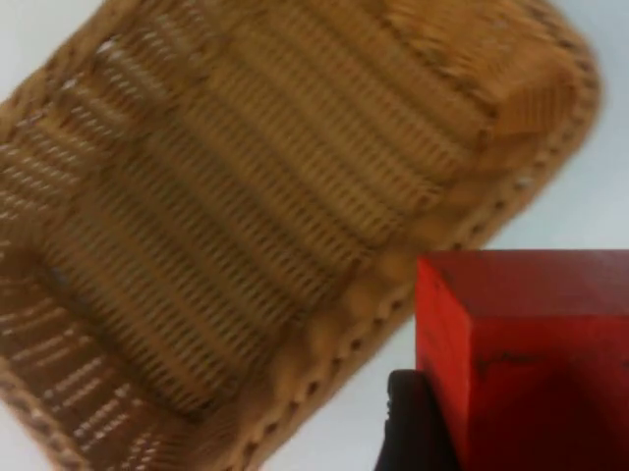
- Which has the larger depth value, the red cube located at (530,358) or the point at (117,124)?
- The point at (117,124).
- Distance of the point at (542,99) from camera < 0.45 m?
- Yep.
- Judging from the image, how far is the red cube located at (530,358) from the point at (404,420)?
- Roughly 0.023 m.
- Which is farther out, the point at (503,138) or the point at (404,420)?
- The point at (503,138).
- Report the depth value at the point at (284,271).
- Roughly 0.312 m.
- Compare the depth of the point at (390,309) and the point at (386,142). Which is farther?
- The point at (386,142).
- Tell me how far it is between the point at (390,309) and the point at (117,124).
- Roughly 0.172 m.
